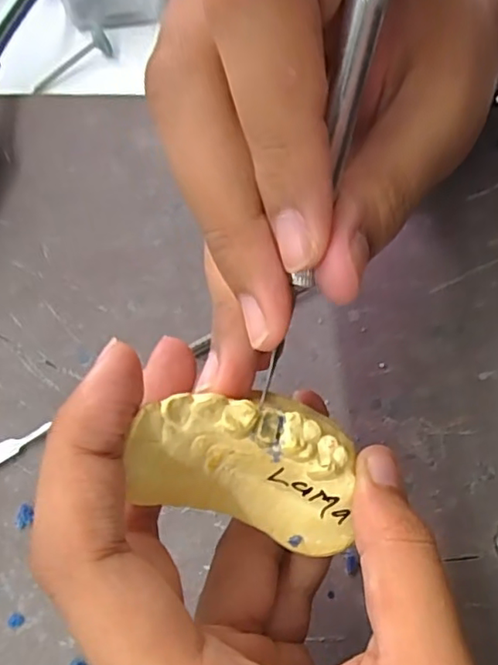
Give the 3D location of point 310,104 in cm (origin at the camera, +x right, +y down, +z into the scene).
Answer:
(1.1, -3.5, 11.3)

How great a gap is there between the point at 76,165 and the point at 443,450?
0.620ft

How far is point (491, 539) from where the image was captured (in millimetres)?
182

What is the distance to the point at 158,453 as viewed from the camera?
4.61 inches

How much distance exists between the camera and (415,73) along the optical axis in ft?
0.486

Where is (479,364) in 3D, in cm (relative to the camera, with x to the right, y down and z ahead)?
(8.7, 1.4, 21.8)

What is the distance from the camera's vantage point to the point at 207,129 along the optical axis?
12.1 cm

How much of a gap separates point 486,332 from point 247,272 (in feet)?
0.449

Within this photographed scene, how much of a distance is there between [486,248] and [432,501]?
0.350 feet

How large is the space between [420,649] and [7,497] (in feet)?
0.501

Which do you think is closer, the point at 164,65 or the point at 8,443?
the point at 164,65

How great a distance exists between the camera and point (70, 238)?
254 millimetres

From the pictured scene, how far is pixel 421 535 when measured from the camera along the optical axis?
0.386 ft

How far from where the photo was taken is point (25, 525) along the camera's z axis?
19.2cm

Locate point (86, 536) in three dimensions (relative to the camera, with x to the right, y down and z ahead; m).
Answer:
(-0.027, 0.035, 0.093)

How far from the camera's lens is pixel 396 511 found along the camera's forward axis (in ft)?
0.402

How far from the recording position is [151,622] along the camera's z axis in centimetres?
8.9

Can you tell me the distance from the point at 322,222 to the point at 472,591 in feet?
0.431

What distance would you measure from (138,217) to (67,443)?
0.555 feet
